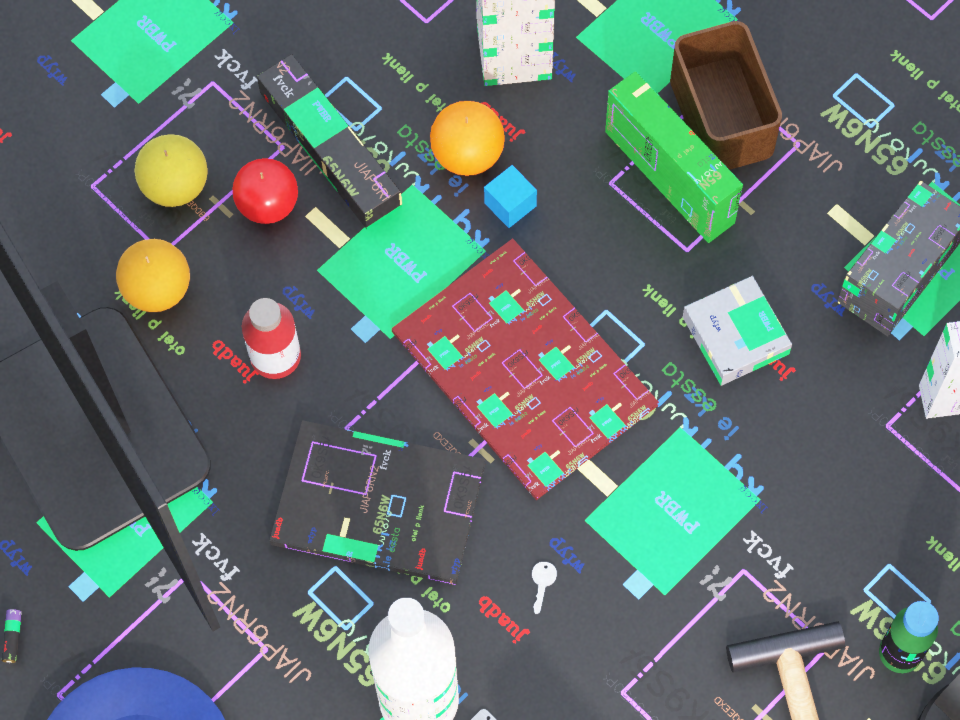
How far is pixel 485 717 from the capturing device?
2.249m

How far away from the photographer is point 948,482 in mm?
2333

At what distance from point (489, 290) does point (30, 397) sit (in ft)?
1.558

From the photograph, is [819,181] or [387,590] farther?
[819,181]

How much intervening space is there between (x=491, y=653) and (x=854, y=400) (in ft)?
1.467

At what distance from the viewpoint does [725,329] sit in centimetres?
236.5

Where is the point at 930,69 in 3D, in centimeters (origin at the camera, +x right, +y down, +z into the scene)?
(47.8, -30.8, 250.4)

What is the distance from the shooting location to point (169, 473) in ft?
7.664

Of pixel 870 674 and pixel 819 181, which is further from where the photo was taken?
pixel 819 181

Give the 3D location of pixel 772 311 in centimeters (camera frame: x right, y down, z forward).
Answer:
(29.4, -4.9, 237.2)

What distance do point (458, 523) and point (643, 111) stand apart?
458 mm

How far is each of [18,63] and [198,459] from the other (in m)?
0.500

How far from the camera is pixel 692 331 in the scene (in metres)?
2.388

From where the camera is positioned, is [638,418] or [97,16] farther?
[97,16]

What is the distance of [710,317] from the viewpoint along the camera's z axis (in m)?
2.370

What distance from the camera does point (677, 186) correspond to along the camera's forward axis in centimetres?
240.2

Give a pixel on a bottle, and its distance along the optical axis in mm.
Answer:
(414,664), 2045 mm

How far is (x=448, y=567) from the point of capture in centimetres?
229.2
